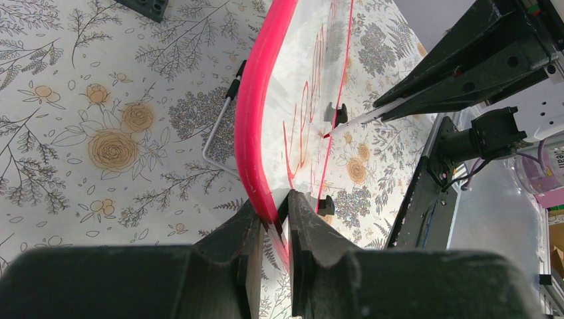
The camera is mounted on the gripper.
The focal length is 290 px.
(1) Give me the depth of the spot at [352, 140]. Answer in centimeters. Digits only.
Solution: 46
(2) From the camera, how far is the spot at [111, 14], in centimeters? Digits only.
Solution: 29
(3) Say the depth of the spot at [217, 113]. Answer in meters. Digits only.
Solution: 0.33
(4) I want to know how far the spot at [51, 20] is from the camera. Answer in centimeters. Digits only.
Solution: 26
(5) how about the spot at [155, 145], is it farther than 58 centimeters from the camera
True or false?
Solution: False.
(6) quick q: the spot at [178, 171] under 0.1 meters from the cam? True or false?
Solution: False.
